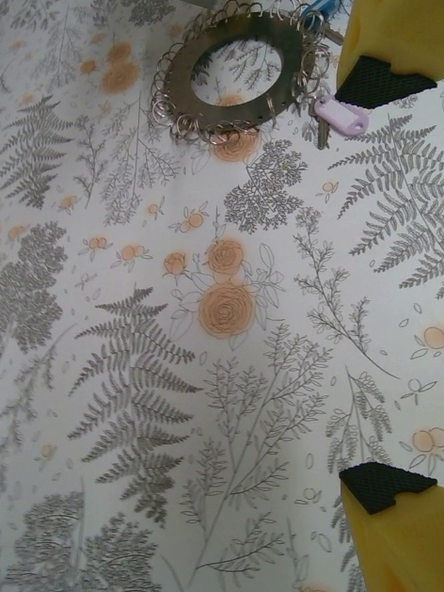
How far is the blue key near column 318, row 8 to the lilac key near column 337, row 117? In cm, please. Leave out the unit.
12.9
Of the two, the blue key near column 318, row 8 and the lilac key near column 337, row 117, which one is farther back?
blue key
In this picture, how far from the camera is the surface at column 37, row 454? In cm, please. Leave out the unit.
25.8
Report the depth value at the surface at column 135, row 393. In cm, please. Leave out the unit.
25.3
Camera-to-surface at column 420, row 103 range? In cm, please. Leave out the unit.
26.8
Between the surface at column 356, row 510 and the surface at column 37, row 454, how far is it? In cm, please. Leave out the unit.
24.8
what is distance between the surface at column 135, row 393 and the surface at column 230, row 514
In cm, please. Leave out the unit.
9.7
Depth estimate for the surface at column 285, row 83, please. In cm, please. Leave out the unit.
31.0
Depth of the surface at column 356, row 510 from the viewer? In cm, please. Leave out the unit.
8.1
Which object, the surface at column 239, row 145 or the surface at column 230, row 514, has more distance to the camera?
surface at column 239, row 145
